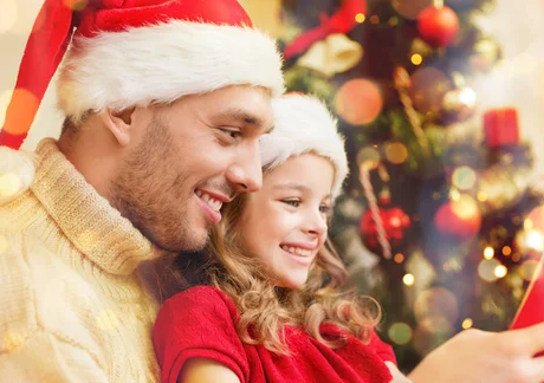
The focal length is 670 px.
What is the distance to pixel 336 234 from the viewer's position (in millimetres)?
1110

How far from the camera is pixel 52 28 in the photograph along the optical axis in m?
0.84

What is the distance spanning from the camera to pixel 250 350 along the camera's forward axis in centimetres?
86

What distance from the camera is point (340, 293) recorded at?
3.50 feet

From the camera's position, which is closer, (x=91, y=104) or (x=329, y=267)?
(x=91, y=104)

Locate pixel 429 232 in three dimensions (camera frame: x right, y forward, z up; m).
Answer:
(0.26, 1.11, -0.07)

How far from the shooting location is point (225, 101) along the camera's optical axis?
0.86 metres

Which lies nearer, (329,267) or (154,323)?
(154,323)

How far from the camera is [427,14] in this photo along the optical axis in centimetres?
111

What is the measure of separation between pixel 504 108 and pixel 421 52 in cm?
17

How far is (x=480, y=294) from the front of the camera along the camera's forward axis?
1.08 metres

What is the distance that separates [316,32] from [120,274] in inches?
19.8

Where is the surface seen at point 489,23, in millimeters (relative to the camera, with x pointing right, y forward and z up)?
(385, 1182, 299)

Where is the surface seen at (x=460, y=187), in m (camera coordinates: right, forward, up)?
(0.32, 1.14, 0.01)

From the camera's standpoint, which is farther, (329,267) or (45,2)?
(329,267)

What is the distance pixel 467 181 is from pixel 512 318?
243 millimetres

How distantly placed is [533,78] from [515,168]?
16 cm

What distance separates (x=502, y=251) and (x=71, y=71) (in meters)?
0.72

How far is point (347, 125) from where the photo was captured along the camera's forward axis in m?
1.07

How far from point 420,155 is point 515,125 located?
6.9 inches

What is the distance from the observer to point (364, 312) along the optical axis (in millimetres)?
1041
